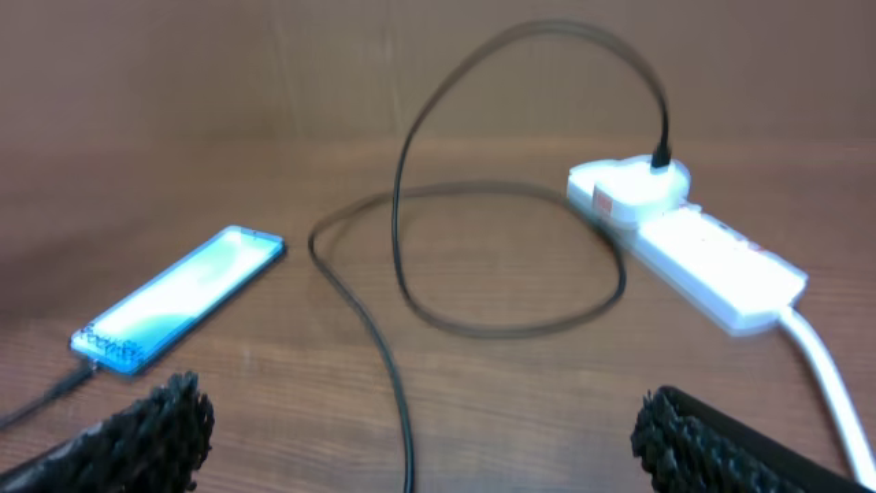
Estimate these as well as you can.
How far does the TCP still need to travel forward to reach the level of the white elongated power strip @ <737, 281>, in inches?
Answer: About 7.2 in.
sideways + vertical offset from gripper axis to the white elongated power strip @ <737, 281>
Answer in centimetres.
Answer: Right 19.8 cm, down 7.1 cm.
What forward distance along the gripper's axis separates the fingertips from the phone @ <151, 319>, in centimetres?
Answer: About 20.1 cm.
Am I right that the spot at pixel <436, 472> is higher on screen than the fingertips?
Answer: No.
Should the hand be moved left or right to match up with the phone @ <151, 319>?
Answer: Left.
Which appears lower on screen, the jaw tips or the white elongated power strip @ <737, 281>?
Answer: The jaw tips.
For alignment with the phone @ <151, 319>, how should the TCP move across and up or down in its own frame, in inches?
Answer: Left 8.3 in, down 4.5 in.
